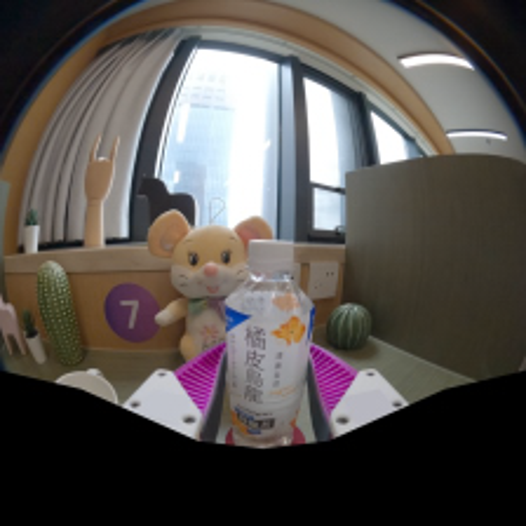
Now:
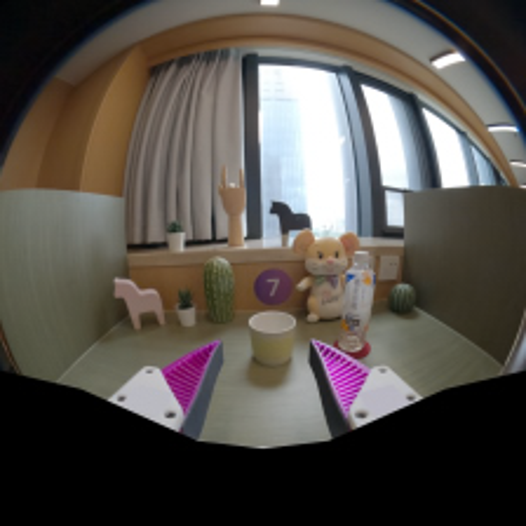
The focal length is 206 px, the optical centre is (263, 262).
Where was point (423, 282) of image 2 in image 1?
[381, 300]
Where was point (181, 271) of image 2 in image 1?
[32, 281]
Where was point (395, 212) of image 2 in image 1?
[324, 215]
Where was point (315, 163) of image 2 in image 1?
[230, 153]
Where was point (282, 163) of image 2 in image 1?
[189, 150]
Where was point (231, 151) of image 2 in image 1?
[126, 129]
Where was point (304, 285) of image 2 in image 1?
[168, 314]
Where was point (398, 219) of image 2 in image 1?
[327, 223]
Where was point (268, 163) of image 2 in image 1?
[172, 149]
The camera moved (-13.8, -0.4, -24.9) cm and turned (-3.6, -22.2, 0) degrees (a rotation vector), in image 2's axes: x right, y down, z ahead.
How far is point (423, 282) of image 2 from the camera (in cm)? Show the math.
Match in image 1: (381, 300)
Lens distortion: too large to triangulate
Depth by eye ≈ 51.9 cm
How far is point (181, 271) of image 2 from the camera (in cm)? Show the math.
Match in image 1: (32, 281)
Lens distortion: too large to triangulate
Depth by eye ≈ 61.9 cm
